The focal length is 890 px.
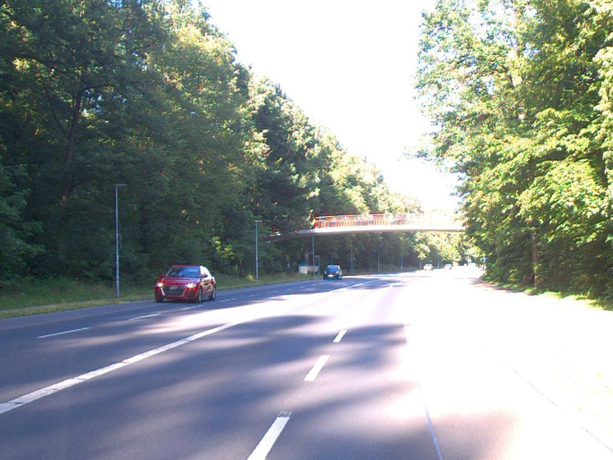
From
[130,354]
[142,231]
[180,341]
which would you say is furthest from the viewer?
[142,231]

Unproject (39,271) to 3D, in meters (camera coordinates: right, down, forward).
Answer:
(-13.07, 2.00, 45.49)

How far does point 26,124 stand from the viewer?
52.7m

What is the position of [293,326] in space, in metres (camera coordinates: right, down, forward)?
(-0.31, 2.27, 22.00)

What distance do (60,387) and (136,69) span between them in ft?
120

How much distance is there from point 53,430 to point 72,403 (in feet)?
5.08

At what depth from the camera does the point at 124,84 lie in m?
44.3

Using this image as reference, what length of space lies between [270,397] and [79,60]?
107 ft

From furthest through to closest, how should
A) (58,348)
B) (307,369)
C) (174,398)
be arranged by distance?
1. (58,348)
2. (307,369)
3. (174,398)

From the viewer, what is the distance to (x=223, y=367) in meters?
13.4

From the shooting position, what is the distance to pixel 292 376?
1242 cm

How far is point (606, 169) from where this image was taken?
94.4ft

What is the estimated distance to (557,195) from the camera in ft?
105

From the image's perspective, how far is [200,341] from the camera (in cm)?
1777

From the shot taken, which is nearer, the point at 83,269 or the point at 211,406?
the point at 211,406

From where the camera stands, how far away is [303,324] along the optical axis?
23.2 m

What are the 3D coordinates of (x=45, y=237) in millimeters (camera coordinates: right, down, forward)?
(-13970, 435, 49680)

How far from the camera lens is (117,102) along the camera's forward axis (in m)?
43.3

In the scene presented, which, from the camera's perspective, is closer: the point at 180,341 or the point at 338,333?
the point at 180,341

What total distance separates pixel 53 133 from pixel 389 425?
49.6 meters

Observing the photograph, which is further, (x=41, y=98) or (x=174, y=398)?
(x=41, y=98)

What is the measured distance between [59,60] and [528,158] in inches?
892

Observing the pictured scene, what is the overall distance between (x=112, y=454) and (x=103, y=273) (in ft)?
143
